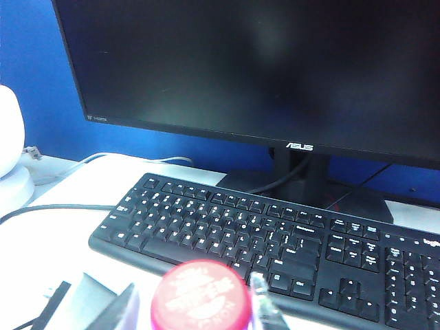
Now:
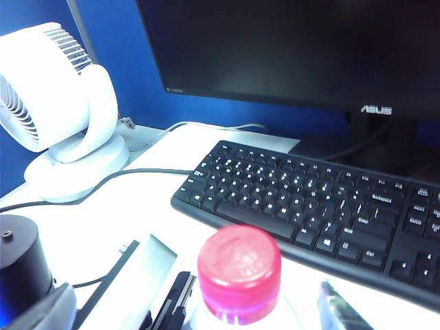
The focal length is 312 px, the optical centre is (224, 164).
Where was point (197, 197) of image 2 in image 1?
[121, 235]
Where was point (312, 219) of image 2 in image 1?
[244, 252]
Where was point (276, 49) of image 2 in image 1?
[209, 85]
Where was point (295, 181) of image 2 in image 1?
[226, 215]
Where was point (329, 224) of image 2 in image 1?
[260, 256]
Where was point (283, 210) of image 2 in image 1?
[215, 245]
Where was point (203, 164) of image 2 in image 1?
[128, 198]
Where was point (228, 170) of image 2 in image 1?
[156, 205]
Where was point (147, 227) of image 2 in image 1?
[59, 273]
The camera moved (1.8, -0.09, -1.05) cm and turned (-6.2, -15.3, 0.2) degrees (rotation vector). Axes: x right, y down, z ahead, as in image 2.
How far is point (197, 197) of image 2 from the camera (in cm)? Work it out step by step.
Same point in image 1: (121, 235)
Lens distortion: small
Corrected for the turn = (121, 235) rotated by (6.2, 15.3, -0.2) degrees = (209, 198)
Disparity in x = 209 - 197 = 12 px
Pixels from centre = 209 - 224 = -15 px
Depth = (focal length * move right - pixels from centre * move ahead) / disparity = (312 * 1.8 - (-15) * (-1.05)) / 12 = (561.6 - 15.75) / 12 = 545.85 / 12 = 45.5 cm
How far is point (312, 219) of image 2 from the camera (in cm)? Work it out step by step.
Same point in image 1: (244, 252)
Lens distortion: small
Corrected for the turn = (244, 252) rotated by (6.2, 15.3, -0.2) degrees = (330, 220)
Disparity in x = 330 - 312 = 18 px
Pixels from centre = 330 - 224 = 106 px
Depth = (focal length * move right - pixels from centre * move ahead) / disparity = (312 * 1.8 - 106 * (-1.05)) / 18 = (561.6 - (-111.3)) / 18 = 672.9 / 18 = 37.4 cm
